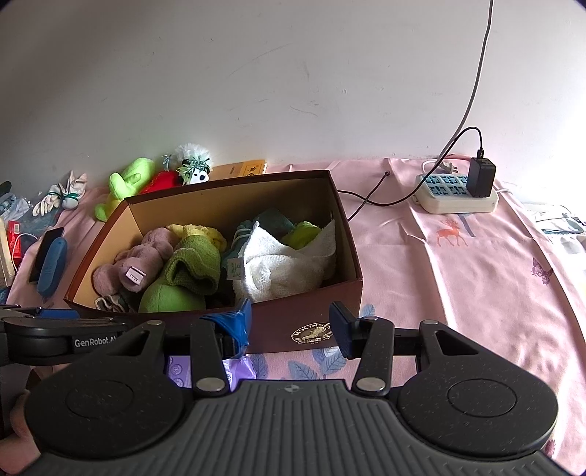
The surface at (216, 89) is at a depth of 20.4 inches.
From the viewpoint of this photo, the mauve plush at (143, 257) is 11.8 inches away.
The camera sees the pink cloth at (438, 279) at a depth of 13.0 inches.
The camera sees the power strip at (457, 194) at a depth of 16.9 inches.
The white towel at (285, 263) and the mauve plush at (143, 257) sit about 7.0 inches from each other.
